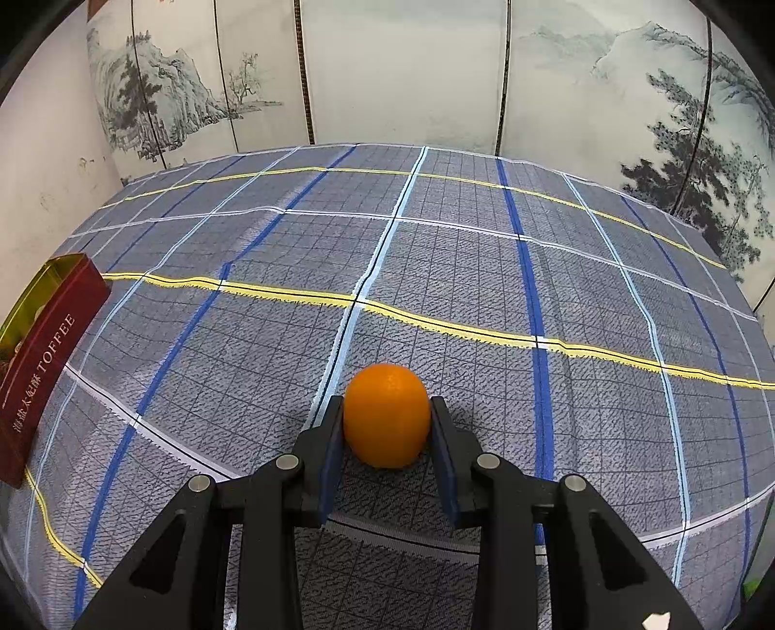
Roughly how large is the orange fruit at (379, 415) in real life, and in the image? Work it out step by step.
Physical size ≈ 3.1 cm
Opposite edges: (343, 415), (430, 415)
Size in pixels = 430 − 343 = 87 px
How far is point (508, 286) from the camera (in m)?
0.176
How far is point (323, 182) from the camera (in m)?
0.291
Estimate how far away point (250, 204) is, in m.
0.269
